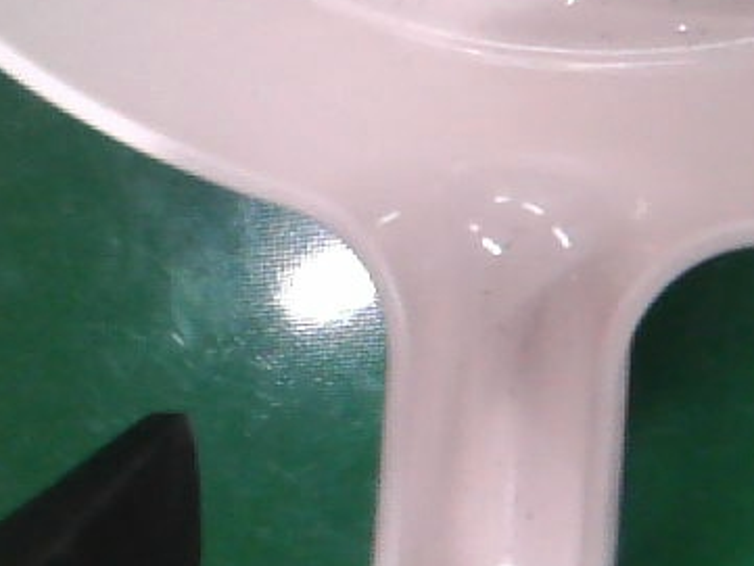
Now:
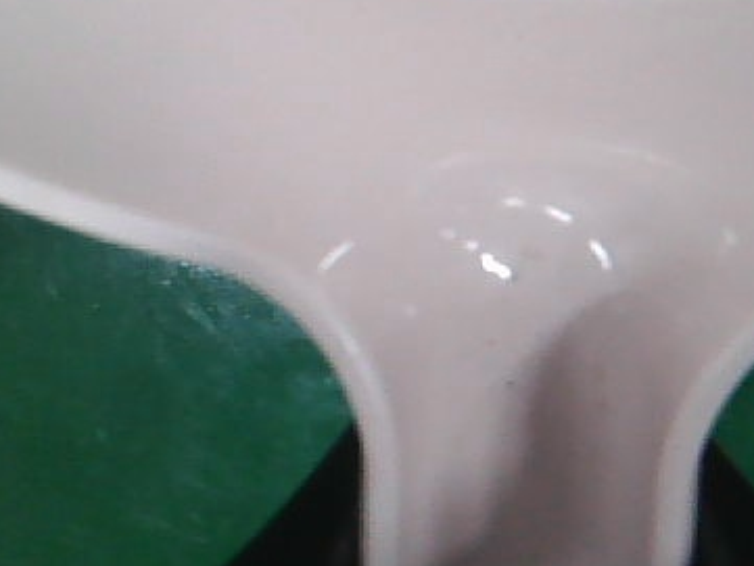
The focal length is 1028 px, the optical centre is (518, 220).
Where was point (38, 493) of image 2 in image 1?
[73, 307]
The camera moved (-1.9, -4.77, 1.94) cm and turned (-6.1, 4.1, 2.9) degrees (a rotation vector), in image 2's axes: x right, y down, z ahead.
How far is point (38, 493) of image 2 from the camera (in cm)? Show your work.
In image 1: (73, 307)
Lens distortion: small
Corrected for the turn = (73, 307) rotated by (6.1, -4.1, -2.9) degrees = (-13, 223)
Shift in y = 223 − 493 = -270 px
Pixels from centre = 223 − 220 = 3 px
Depth = (focal length × move down − pixels from centre × move ahead) ÷ shift = (1028 × (-4.77) − 3 × 1.94) ÷ (-270) = (-4903.56 − 5.82) ÷ (-270) = -4909.38 ÷ (-270) = 18.2 cm
